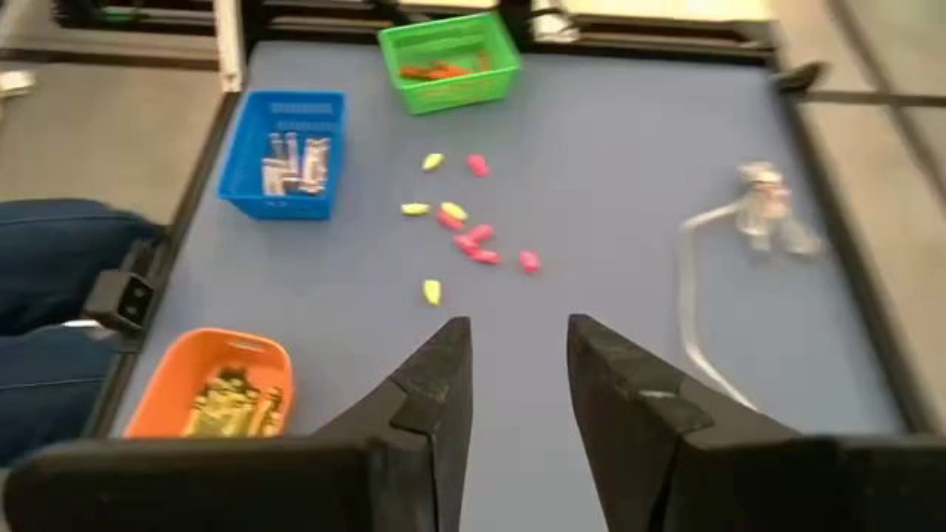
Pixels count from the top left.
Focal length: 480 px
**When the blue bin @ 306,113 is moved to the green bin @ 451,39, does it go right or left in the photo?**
right

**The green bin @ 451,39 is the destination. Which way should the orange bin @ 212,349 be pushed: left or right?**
right

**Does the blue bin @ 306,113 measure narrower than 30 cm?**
yes

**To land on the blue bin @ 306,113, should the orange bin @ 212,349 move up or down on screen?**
up

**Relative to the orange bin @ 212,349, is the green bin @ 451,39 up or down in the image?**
up

